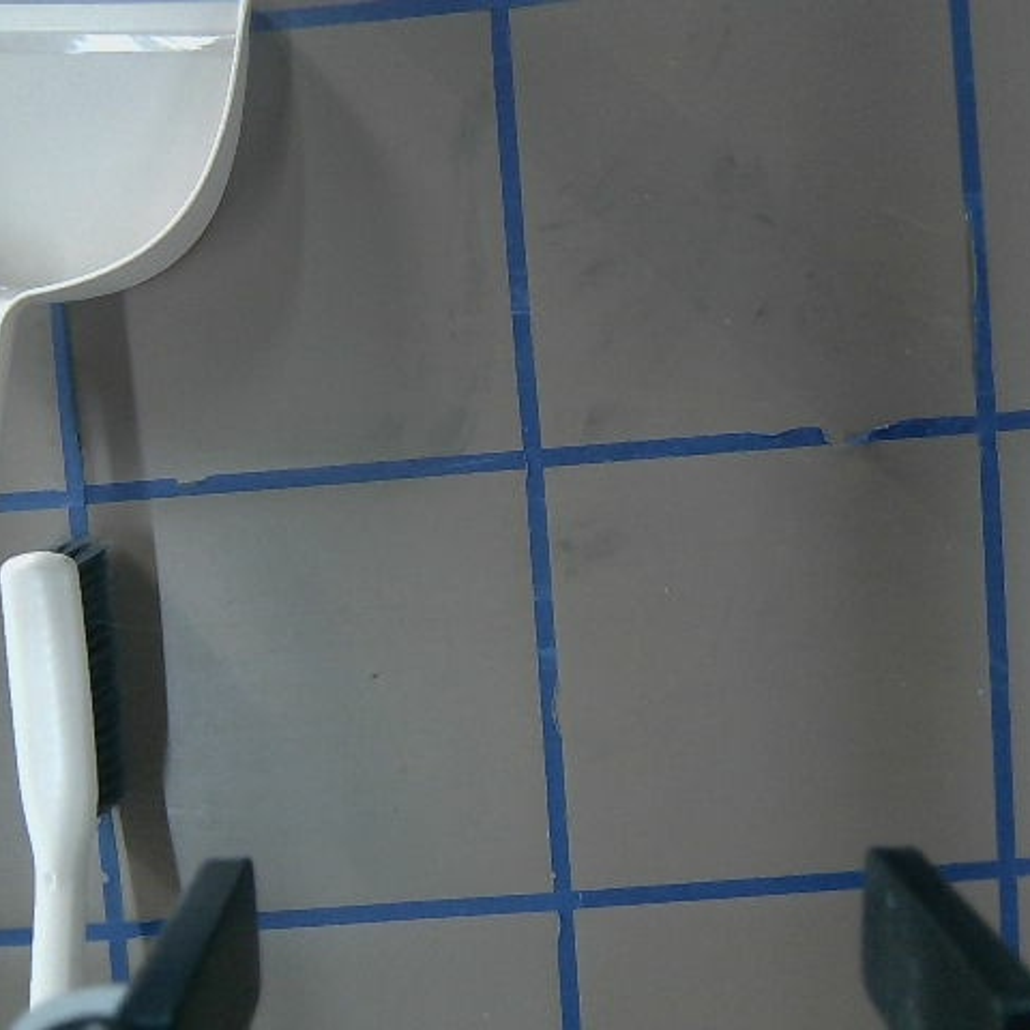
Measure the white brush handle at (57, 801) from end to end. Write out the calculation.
True span ≈ 21.0 cm
Opposite edges: (39, 552), (71, 989)
Span in the image = √((71 - 39)² + (989 - 552)²) = 438 px
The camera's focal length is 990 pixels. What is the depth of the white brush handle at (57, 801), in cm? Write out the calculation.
Depth = focal length × true span / span in the image = 990 × 21.0 / 438 = 47.5 cm
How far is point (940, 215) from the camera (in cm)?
50.8
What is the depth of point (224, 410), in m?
0.522
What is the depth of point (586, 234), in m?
0.512
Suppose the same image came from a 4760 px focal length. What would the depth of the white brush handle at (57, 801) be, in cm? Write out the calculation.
Depth = focal length × true span / span in the image = 4760 × 21.0 / 438 = 228.2 cm
